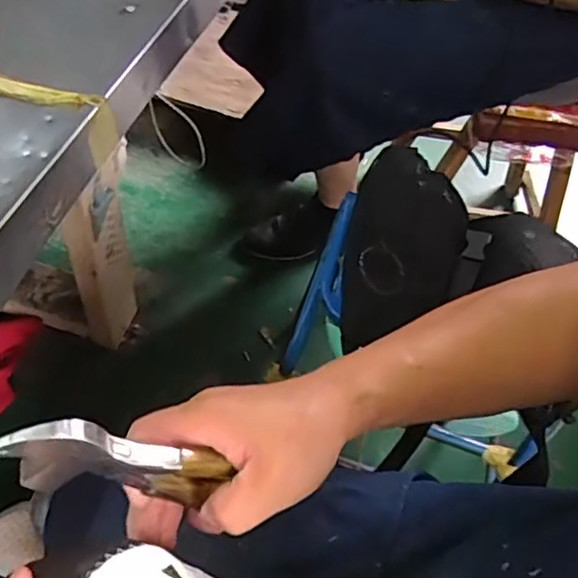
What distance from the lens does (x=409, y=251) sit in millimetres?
690

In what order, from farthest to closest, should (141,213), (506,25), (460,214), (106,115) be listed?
(141,213)
(506,25)
(460,214)
(106,115)

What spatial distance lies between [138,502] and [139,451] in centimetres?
4.4

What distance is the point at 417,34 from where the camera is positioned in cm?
88.9

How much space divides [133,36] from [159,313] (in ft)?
2.148

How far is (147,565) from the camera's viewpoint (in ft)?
0.947

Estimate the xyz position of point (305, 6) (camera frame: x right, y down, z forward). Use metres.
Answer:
(0.026, -0.452, 0.948)

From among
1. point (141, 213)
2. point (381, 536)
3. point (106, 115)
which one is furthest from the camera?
point (141, 213)

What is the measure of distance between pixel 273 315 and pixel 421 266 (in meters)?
0.589

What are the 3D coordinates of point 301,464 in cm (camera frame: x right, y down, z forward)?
(0.6, 9.3, 32.7)

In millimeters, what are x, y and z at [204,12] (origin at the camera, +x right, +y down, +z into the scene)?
(-108, -353, 752)

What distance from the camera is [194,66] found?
60.38 inches

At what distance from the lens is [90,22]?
642 millimetres

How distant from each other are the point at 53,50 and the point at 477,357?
1.893 feet

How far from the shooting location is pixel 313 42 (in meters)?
0.972

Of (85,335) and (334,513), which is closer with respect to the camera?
(334,513)

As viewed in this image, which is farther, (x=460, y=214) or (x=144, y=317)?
(x=144, y=317)

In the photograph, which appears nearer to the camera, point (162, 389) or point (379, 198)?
point (379, 198)

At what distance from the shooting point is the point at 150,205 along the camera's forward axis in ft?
4.465

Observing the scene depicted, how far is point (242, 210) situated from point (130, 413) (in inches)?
20.68

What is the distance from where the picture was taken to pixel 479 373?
0.384 meters

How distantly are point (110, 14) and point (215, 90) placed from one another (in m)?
0.873

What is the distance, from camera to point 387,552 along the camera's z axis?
445 mm
